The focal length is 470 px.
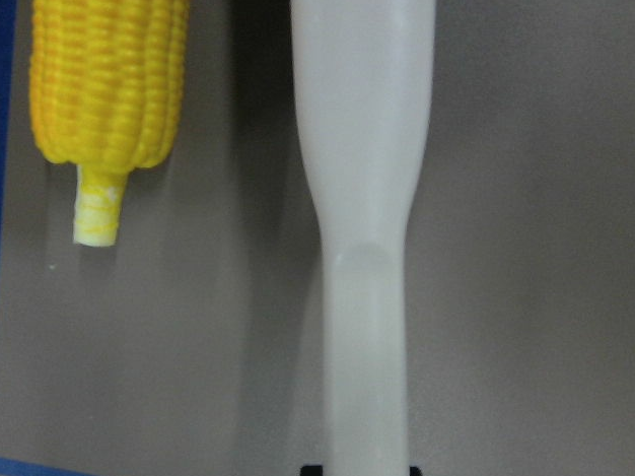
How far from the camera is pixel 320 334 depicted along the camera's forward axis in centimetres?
21.7

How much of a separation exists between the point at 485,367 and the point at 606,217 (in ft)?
0.283

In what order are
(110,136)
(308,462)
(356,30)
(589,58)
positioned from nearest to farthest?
(356,30) → (110,136) → (589,58) → (308,462)

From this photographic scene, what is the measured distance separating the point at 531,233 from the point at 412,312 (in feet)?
0.205

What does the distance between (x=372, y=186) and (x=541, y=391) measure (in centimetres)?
16.7

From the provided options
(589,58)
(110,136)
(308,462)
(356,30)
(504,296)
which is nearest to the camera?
(356,30)

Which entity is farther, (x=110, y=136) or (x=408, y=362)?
(x=408, y=362)

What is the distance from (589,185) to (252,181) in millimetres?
145

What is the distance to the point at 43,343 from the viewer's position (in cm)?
21.9

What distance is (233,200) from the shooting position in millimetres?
202

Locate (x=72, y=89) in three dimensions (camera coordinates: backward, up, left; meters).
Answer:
(-0.158, 0.050, 0.082)

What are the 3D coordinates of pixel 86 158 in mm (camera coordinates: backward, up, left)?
(-167, 28, 82)

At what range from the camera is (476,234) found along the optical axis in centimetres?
20.6

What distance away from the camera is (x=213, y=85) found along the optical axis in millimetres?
190

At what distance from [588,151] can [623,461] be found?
0.158 metres

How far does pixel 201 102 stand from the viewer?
0.191m

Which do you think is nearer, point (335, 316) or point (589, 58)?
point (335, 316)

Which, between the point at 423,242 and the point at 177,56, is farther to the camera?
the point at 423,242

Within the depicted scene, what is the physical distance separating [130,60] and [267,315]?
0.387 ft

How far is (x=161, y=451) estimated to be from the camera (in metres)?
0.232

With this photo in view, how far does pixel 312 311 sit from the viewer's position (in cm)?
21.5

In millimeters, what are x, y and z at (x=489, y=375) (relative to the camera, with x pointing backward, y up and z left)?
(-222, -65, -82)

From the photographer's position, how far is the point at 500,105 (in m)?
0.193
